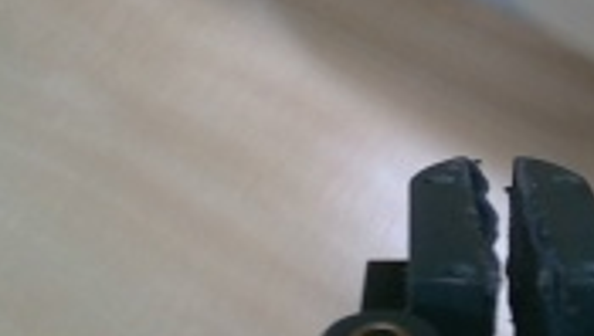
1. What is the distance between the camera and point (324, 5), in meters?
0.196 m
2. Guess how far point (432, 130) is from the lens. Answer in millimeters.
170 mm
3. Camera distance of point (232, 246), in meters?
0.174 m
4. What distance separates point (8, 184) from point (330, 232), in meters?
0.086 m
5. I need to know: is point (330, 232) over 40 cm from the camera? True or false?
false
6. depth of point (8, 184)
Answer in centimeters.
20.0 cm
